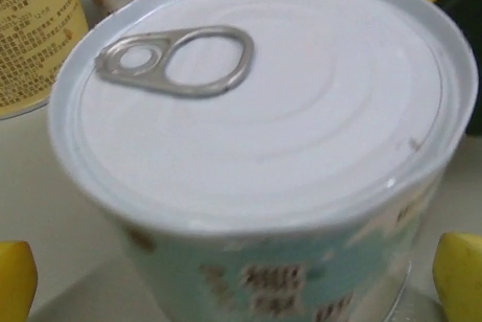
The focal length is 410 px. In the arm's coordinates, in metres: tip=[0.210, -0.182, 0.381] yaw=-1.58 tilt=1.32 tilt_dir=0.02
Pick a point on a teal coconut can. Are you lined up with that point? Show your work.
Teal coconut can: at (262, 120)
Going straight down, the gripper lands at: (233, 257)
Offset right in the image ~ 0.009 m
Offset up in the image ~ -0.002 m
Image right, in the arm's axes = (cos(yaw), sin(yaw)) = (cos(-1.58), sin(-1.58)) = (-0.009, -1.000)
Image up, in the arm's axes = (-sin(yaw), cos(yaw)) = (1.000, -0.009)
Move = offset right * image right + offset up * image up = 0.009 * (-0.009, -1.000) + (-0.002) * (1.000, -0.009) = (-0.002, -0.009) m
Target = tip + move = (0.210, -0.182) + (-0.002, -0.009) = (0.208, -0.191) m
Length of the move = sqrt((-0.002)**2 + (-0.009)**2) = 0.009 m
Lined up (within 0.02 m)? 0.009 < 0.02, so yes
